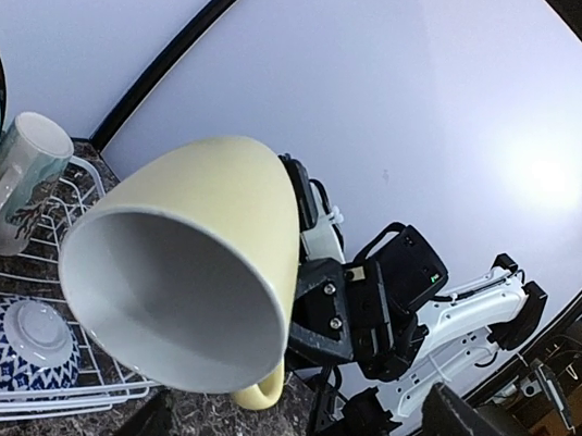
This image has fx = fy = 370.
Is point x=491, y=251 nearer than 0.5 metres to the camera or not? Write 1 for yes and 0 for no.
0
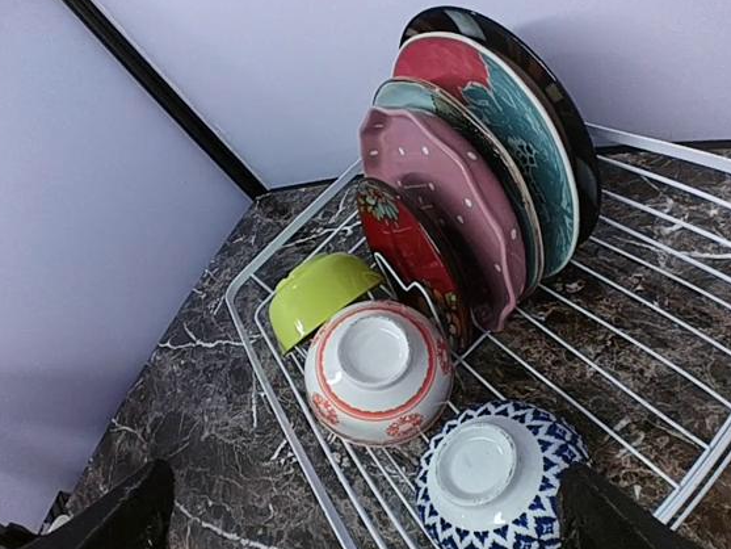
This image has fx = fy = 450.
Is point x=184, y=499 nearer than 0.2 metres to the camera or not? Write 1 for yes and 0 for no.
0
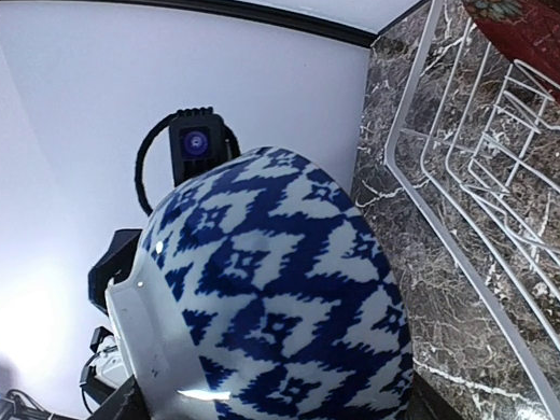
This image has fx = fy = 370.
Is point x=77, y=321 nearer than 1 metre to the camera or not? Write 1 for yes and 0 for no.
1
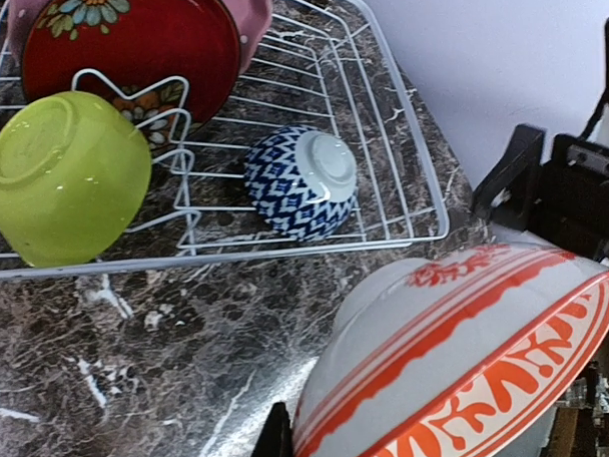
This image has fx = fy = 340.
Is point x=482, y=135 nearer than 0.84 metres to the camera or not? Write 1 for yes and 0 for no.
1
